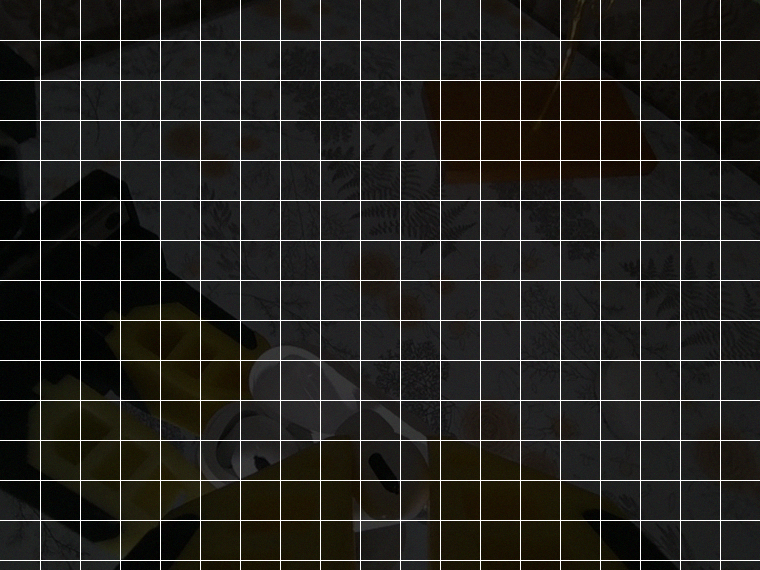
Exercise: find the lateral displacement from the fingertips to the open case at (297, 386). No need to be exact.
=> 1in to the left
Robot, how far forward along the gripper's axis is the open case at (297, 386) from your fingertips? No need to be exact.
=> around 1in
